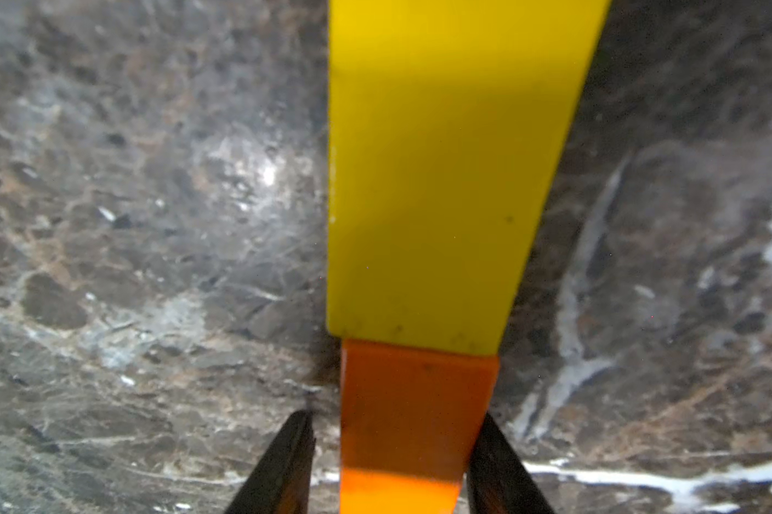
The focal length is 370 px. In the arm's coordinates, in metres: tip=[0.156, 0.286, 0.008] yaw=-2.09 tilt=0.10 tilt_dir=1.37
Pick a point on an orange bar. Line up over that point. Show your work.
Orange bar: at (415, 396)
Spot straight below the gripper: (389, 422)
Offset right in the image ≈ 0.007 m
Offset up in the image ≈ 0.028 m
Image right, in the arm's axes = (cos(yaw), sin(yaw)) = (cos(-2.09), sin(-2.09)) = (-0.496, -0.868)
Image up, in the arm's axes = (-sin(yaw), cos(yaw)) = (0.868, -0.496)
Move = offset right × image right + offset up × image up = 0.007 × (-0.496, -0.868) + 0.028 × (0.868, -0.496) = (0.021, -0.020) m
New position = tip + move = (0.156, 0.286) + (0.021, -0.020) = (0.177, 0.266) m
Length of the move = √(0.021² + (-0.020)²) = 0.029 m
Lined up before moving (within 0.02 m)? 0.029 ≥ 0.02, so no
